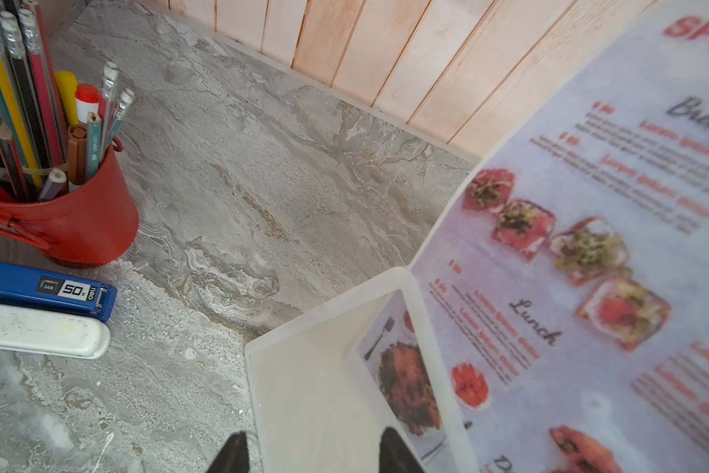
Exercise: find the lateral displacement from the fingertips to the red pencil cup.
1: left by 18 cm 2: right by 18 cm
1
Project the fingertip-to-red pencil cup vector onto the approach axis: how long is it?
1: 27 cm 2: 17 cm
2
